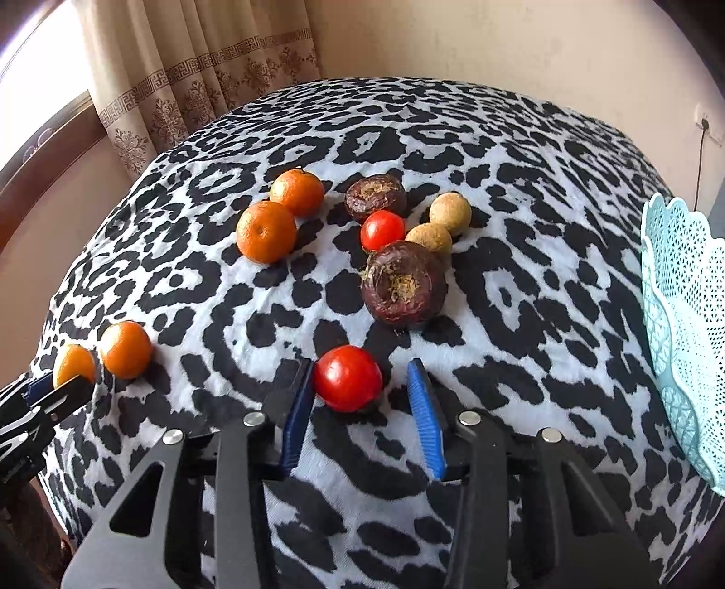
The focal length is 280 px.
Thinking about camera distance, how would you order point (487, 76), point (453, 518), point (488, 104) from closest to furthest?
1. point (453, 518)
2. point (488, 104)
3. point (487, 76)

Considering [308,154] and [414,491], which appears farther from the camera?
[308,154]

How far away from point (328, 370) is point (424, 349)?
1.92 inches

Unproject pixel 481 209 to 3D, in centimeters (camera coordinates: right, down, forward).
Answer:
(8.6, -6.2, 17.6)

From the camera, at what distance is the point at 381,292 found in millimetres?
129

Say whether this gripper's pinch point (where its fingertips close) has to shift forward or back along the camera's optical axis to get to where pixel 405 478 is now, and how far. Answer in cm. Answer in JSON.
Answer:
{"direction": "back", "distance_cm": 3.1}

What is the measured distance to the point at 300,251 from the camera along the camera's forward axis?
17.8cm

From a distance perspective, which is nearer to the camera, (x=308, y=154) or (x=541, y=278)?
(x=541, y=278)

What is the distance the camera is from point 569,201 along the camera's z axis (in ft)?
0.564

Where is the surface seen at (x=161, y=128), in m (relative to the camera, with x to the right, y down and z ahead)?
(-0.473, -0.404, 0.450)

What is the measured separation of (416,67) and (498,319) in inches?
39.79

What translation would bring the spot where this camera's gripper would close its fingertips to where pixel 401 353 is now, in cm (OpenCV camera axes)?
(1.9, -1.0, 0.2)

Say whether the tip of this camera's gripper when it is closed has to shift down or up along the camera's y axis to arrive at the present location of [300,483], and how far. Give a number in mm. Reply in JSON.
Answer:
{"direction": "down", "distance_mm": 44}

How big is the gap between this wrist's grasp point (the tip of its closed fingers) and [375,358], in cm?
1.0

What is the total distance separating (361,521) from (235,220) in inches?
8.68

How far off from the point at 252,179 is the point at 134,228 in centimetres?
15.5

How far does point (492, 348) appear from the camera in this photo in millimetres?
125

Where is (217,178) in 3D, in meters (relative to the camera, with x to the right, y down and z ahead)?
(-0.152, -0.128, 0.253)

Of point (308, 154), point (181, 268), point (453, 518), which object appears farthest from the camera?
point (308, 154)

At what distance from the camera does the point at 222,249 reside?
7.42 inches

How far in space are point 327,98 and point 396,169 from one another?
0.261 meters

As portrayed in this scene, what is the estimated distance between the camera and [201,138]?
1.071 feet

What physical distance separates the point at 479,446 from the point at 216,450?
7.5 cm

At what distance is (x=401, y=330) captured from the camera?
13.7cm

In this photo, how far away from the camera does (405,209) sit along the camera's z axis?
0.186 m

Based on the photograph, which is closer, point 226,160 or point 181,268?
point 181,268

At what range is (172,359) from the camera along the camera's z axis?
0.141 m
